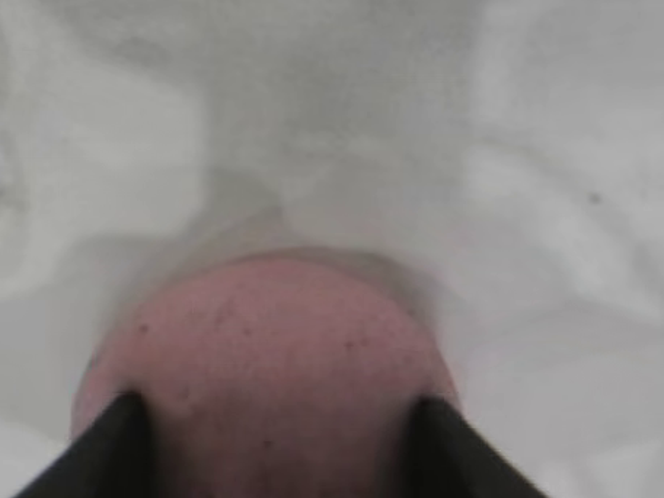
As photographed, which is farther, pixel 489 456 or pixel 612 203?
pixel 612 203

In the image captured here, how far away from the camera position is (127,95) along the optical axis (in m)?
0.12

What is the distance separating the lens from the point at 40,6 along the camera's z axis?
118mm

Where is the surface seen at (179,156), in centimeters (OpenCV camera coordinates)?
(-2.6, -1.6, 12.5)

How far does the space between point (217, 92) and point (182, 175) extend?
1.5 cm

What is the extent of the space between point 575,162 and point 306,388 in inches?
2.27

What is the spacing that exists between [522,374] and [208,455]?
6.0cm

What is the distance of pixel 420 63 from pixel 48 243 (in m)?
0.07

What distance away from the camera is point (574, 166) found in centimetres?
12.6

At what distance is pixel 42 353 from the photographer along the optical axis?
0.14 m

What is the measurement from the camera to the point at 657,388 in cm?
13.8

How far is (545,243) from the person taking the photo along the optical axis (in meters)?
0.13

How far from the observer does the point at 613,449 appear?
0.14 metres

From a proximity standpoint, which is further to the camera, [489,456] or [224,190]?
[224,190]

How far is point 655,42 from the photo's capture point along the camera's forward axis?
0.12m

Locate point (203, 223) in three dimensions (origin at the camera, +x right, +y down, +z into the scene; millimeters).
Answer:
(-22, -4, 129)

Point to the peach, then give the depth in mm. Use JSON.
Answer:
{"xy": [268, 424], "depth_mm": 110}
